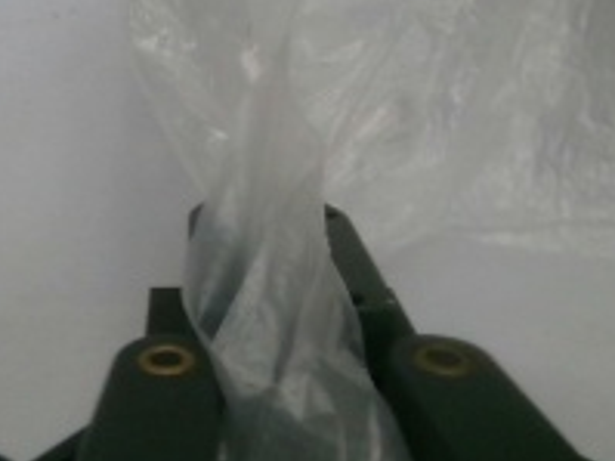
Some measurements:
* **distance from camera to pixel (x=511, y=190):** 4.4in
* **distance from camera to pixel (x=115, y=41):** 5.0in
* **distance from camera to pixel (x=570, y=119):** 4.7in
* **distance from camera to pixel (x=601, y=44):** 5.2in
